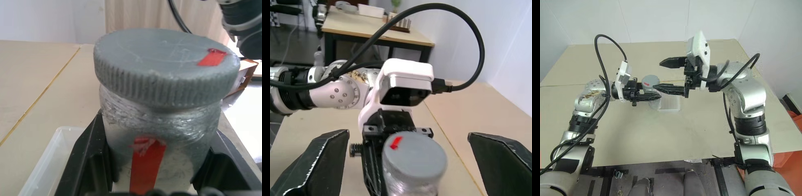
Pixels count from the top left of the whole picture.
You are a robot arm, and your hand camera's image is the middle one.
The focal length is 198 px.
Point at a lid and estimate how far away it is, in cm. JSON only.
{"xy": [414, 156], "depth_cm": 13.1}
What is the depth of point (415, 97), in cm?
18.7
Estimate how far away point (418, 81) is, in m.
0.172
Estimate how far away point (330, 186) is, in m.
0.075
